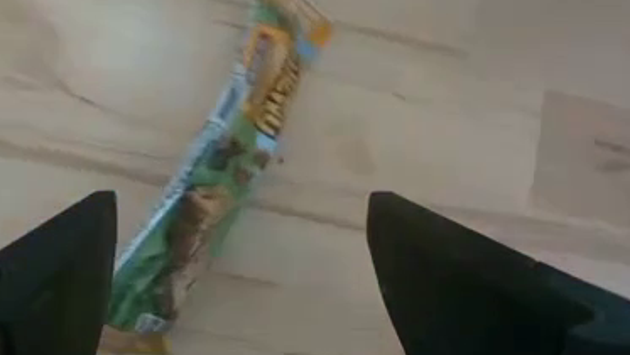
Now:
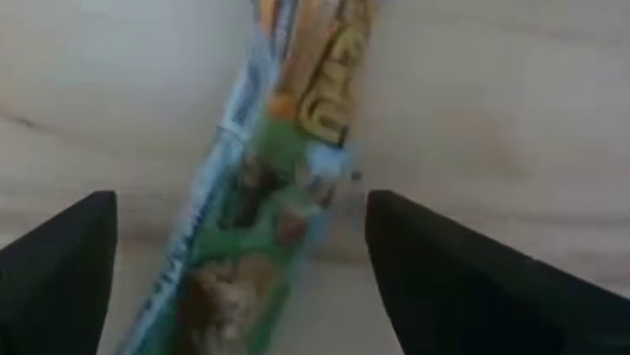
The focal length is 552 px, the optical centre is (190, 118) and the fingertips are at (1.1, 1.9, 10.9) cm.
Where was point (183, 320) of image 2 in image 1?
[179, 216]
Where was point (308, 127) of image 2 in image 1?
[258, 124]
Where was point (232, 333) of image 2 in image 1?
[204, 227]
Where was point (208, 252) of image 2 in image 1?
[197, 181]
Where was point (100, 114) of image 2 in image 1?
[134, 100]
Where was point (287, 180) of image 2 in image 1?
[245, 149]
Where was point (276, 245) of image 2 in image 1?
[234, 184]
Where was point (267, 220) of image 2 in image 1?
[232, 168]
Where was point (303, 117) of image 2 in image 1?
[257, 118]
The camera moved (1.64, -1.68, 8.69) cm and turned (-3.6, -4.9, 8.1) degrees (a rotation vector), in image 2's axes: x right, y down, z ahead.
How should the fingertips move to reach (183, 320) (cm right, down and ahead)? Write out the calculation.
In image 1: (179, 216)
Lens distortion: small
With the camera's turn undone = (179, 216) rotated by (3.6, 4.9, -8.1) degrees = (237, 178)
Disparity in y = 178 - 320 = -142 px
Pixels from centre = 178 - 118 = 60 px
Depth = (focal length * move down - pixels from centre * move ahead) / disparity = (552 * (-1.68) - 60 * 8.69) / (-142) = (-927.36 - 521.4) / (-142) = -1448.76 / (-142) = 10.2 cm
Right of the camera = (x - centre x) * depth / focal length = (183 - 190) * 10.2 / 552 = -0.1 cm
Down from the camera = (y - centre y) * depth / focal length = (320 - 118) * 10.2 / 552 = 3.7 cm
Offset = (right, down, depth) - fingertips = (-0.1, 3.7, 10.2) - (1.1, 1.9, 10.9) = (-1.2, 1.8, -0.7) cm
If I closed now, would that point be between the fingertips? maybe
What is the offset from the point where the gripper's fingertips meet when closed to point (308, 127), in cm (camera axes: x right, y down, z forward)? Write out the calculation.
In image 1: (258, 124)
Lens distortion: small
With the camera's turn undone = (258, 124) rotated by (3.6, 4.9, -8.1) degrees = (304, 76)
Disparity in y = 76 - 127 = -51 px
Pixels from centre = 76 - 118 = -42 px
Depth = (focal length * move down - pixels from centre * move ahead) / disparity = (552 * (-1.68) - (-42) * 8.69) / (-51) = (-927.36 - (-364.98)) / (-51) = -562.38 / (-51) = 11.0 cm
Right of the camera = (x - centre x) * depth / focal length = (308 - 190) * 11.0 / 552 = 2.4 cm
Down from the camera = (y - centre y) * depth / focal length = (127 - 118) * 11.0 / 552 = 0.2 cm
Offset = (right, down, depth) - fingertips = (2.4, 0.2, 11.0) - (1.1, 1.9, 10.9) = (1.3, -1.7, 0.1) cm
If I closed now, would that point be between the fingertips? maybe
